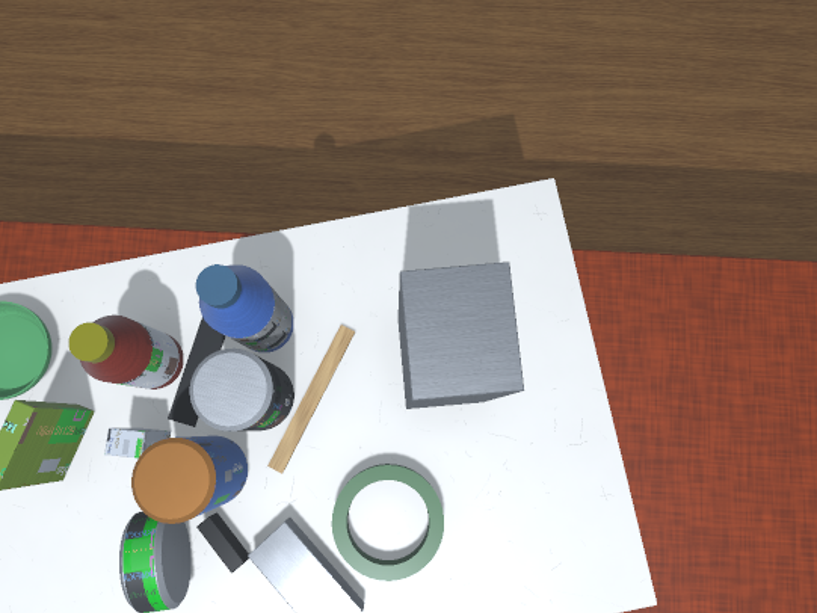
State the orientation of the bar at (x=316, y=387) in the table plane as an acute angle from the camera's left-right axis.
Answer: 64 deg.
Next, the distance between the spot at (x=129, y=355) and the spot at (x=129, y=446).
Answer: 0.09 m.
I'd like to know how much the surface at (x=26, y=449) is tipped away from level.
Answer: 90 deg.
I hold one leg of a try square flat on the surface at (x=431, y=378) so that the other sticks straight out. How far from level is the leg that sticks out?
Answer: 90 deg.
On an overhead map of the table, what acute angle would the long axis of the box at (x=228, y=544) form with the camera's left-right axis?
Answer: 50 deg.
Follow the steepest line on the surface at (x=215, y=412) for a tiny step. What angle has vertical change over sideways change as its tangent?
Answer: 2 deg.
